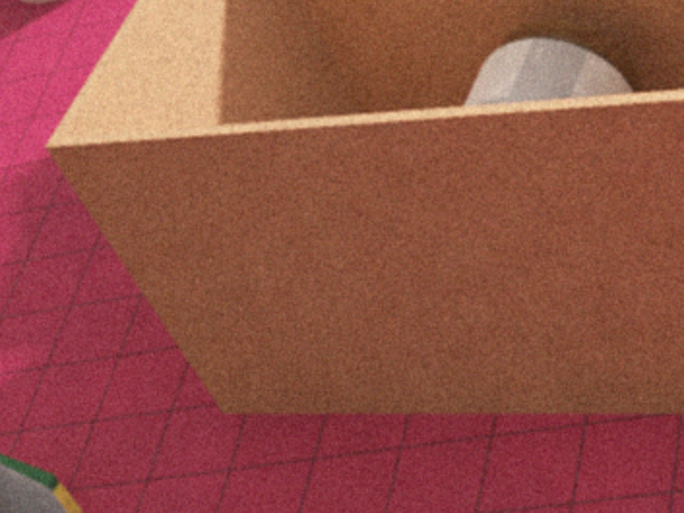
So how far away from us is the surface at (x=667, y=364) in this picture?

Estimated at 82.0 cm.

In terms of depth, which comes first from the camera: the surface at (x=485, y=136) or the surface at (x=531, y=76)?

The surface at (x=485, y=136), it seems.

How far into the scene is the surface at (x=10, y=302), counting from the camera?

Roughly 109.4 cm from the viewpoint.

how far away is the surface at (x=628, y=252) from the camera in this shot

It's roughly 77.9 cm from the lens.

